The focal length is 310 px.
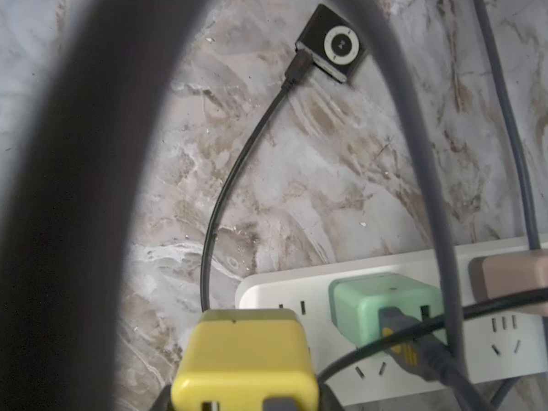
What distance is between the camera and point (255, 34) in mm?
212

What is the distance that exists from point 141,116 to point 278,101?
90 millimetres

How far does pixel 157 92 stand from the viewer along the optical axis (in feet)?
0.656

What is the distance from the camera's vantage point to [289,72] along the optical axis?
20.5 centimetres

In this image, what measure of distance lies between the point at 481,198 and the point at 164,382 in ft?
0.801

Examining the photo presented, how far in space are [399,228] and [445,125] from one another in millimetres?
73

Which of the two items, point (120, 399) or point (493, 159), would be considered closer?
point (120, 399)

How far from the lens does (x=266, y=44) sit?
21.3 cm

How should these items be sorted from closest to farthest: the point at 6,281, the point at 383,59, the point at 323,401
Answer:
the point at 323,401, the point at 6,281, the point at 383,59

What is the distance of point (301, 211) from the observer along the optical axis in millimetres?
209

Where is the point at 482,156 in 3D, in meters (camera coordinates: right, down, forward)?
(0.143, -0.030, 0.230)

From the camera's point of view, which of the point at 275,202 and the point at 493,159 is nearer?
the point at 275,202

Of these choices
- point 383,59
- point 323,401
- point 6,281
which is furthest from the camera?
point 383,59

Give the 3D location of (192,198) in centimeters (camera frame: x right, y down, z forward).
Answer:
(-5.5, -0.4, 19.9)

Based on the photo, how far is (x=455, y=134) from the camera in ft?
0.747

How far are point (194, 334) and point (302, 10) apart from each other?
0.207 metres

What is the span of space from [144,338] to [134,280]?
36 millimetres

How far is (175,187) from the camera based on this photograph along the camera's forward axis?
19.8cm

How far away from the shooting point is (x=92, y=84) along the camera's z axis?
194 mm

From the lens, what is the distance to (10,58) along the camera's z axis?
188 millimetres

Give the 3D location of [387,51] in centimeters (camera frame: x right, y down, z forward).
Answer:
(7.6, -9.7, 22.5)

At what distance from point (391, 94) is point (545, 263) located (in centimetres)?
12.8

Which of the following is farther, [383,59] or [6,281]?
[383,59]
